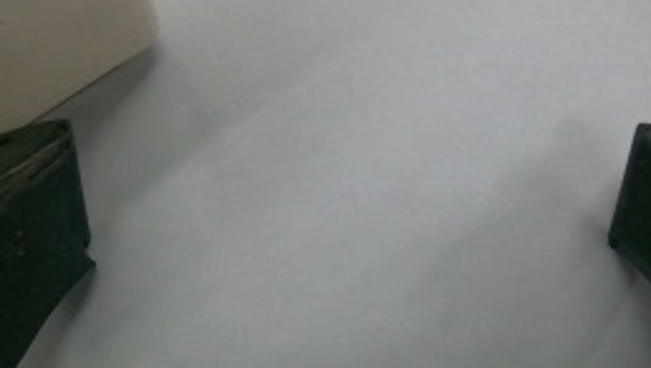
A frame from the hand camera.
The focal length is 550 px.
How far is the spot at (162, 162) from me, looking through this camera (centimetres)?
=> Close to 10.1 centimetres.
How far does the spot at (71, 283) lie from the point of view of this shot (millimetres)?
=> 86 millimetres from the camera.
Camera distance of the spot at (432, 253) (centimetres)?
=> Around 9.8 centimetres.
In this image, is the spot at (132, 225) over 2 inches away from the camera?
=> Yes
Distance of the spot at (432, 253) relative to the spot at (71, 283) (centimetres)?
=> 6.0 centimetres or so.
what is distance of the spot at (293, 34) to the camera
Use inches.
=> The depth is 4.4 inches.
